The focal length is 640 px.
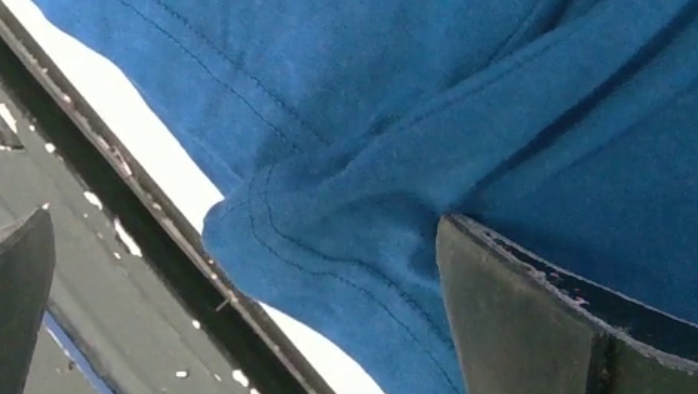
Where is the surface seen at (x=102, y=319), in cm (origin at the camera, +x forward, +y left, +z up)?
(22.8, 9.0, -4.5)

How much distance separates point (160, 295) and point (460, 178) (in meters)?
0.12

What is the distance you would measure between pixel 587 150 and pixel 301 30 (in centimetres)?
6.7

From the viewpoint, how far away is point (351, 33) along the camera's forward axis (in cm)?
14.5

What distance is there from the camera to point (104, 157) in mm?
204

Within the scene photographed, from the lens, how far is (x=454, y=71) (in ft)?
0.44

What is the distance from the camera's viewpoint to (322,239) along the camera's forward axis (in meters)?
0.15

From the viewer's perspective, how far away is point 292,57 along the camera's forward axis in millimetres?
153

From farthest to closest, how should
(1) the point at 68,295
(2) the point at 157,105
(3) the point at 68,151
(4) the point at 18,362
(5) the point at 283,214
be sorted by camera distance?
(1) the point at 68,295
(3) the point at 68,151
(2) the point at 157,105
(5) the point at 283,214
(4) the point at 18,362

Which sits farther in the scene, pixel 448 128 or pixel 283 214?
pixel 283 214

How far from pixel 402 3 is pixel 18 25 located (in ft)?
0.45

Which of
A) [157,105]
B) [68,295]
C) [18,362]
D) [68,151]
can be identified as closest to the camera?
[18,362]

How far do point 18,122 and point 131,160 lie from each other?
50mm

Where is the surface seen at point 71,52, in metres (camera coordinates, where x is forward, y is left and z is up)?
(0.192, 0.088, 0.046)

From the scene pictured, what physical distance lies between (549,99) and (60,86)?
0.15m

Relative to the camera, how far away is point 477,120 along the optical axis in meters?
0.13

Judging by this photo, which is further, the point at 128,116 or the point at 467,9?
the point at 128,116

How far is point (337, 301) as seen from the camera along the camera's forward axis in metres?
0.16

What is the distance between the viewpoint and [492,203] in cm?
14.3

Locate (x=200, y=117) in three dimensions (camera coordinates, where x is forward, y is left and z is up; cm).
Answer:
(17.0, 4.0, 2.2)

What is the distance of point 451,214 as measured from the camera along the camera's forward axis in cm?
14.7

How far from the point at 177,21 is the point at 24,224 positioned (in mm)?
68

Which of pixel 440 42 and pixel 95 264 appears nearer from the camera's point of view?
pixel 440 42
